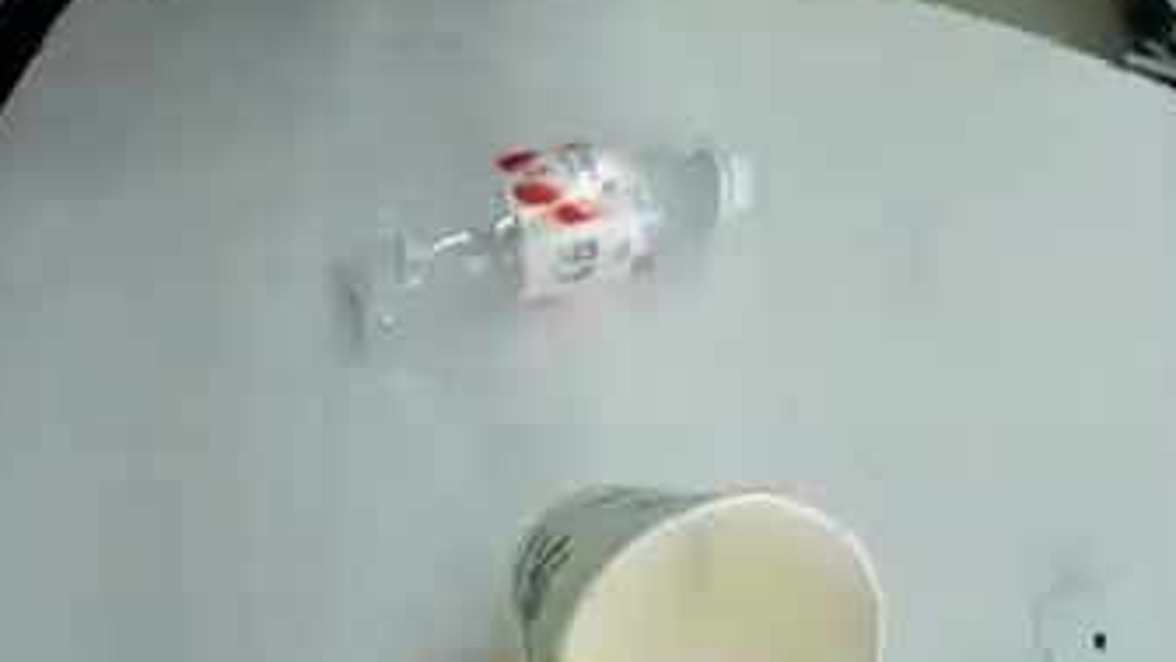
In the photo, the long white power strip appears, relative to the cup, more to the right.
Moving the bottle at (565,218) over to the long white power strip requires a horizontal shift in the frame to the right.
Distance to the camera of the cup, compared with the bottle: closer.
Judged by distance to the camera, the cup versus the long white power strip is closer.
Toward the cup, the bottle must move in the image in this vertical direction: down.
